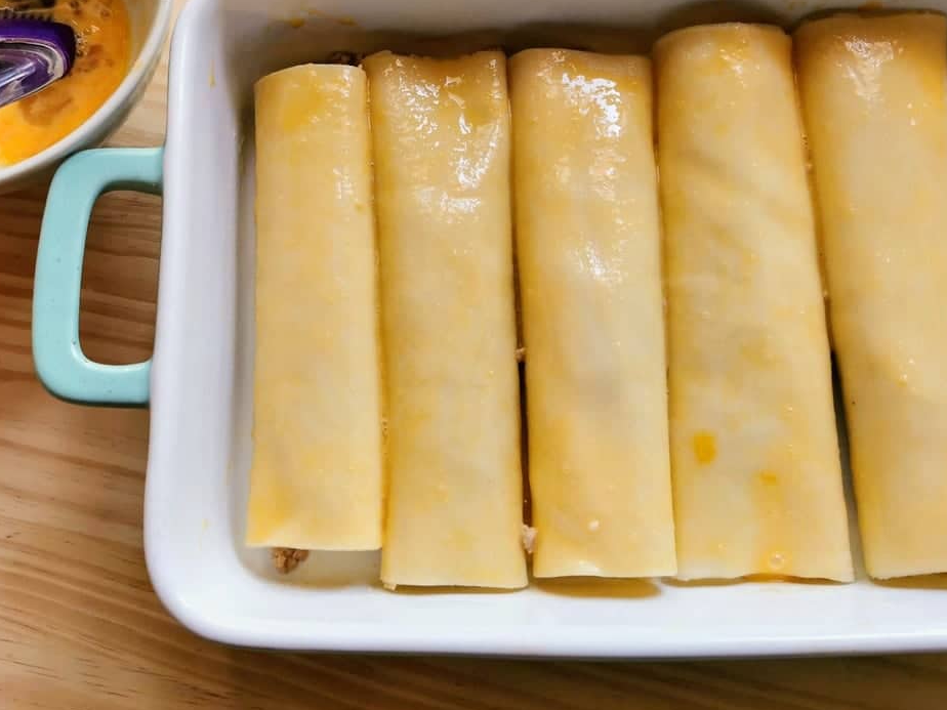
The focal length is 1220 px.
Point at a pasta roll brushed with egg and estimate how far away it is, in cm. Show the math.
Location: (743, 314)
Opposite edges: (718, 29), (768, 570)
Span in pixels = √((768 − 718)² + (570 − 29)²) = 543 px
Physical span ≈ 16.1 cm
Distance from the camera = focal length × physical span / span in pixels = 1220 × 16.1 / 543 = 36.2 cm
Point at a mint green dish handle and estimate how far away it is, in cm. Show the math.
Location: (69, 277)
Opposite edges: (73, 400), (93, 150)
Span in pixels = √((93 − 73)² + (400 − 150)²) = 251 px
Physical span ≈ 6.9 cm
Distance from the camera = focal length × physical span / span in pixels = 1220 × 6.9 / 251 = 33.5 cm
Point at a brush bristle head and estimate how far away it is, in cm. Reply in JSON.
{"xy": [13, 35], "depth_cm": 37.7}
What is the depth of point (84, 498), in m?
0.38
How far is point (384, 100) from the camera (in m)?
0.38
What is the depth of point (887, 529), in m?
0.36
